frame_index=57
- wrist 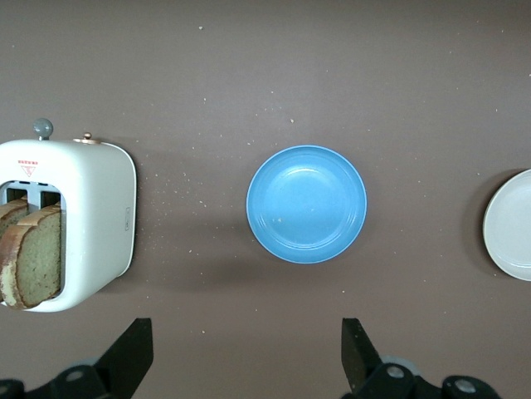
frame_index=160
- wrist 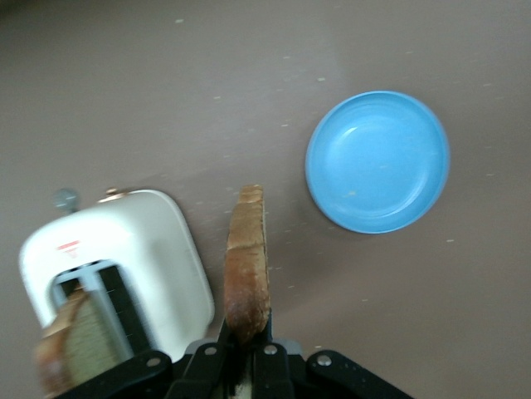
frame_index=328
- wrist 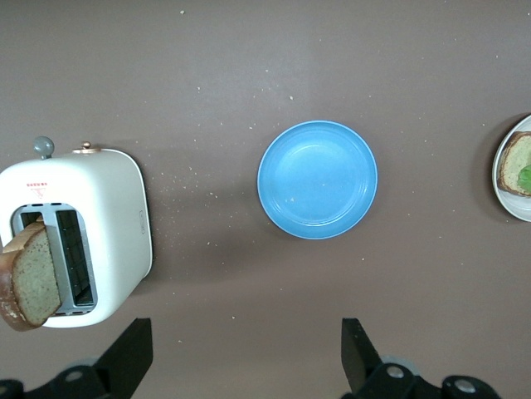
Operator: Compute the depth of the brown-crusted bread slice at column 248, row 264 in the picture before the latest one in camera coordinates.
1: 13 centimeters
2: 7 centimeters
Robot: 1
